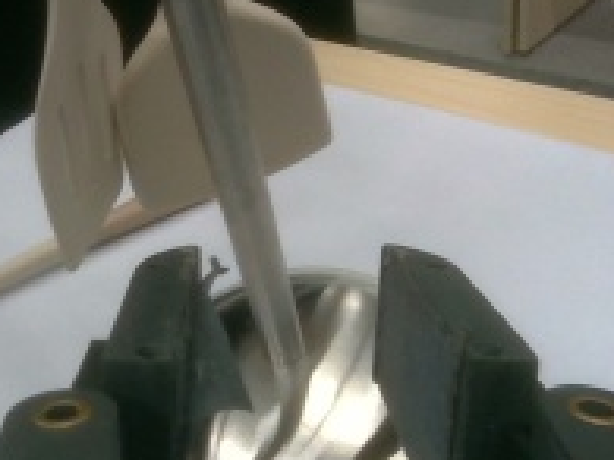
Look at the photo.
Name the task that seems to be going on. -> Handling kitchen utensils
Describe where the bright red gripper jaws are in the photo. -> The gripper jaws are dark grey, not bright red, and they are at the lower left and lower right.
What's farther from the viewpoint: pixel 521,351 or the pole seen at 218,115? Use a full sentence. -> As for pixel 521,351 and the pole seen at 218,115, the farther away is the pole seen at 218,115.
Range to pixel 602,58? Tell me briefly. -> Pixel 602,58 sits 176.6 cm from the camera.
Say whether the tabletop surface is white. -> Yes, the tabletop surface is white.
